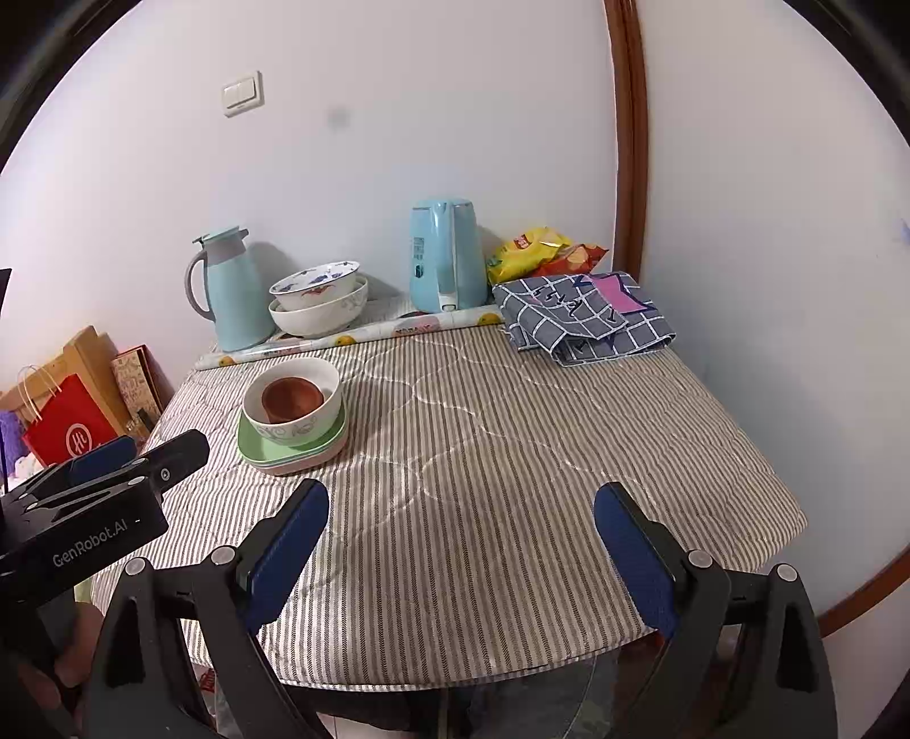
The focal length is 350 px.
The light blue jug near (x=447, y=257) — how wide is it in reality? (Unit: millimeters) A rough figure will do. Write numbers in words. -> one hundred twenty-six millimetres
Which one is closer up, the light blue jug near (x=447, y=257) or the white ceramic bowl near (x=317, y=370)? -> the white ceramic bowl
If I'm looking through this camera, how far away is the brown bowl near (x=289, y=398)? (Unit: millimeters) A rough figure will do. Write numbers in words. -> three hundred eighty millimetres
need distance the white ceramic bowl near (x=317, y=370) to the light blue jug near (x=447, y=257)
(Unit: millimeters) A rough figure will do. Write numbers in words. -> two hundred sixty millimetres
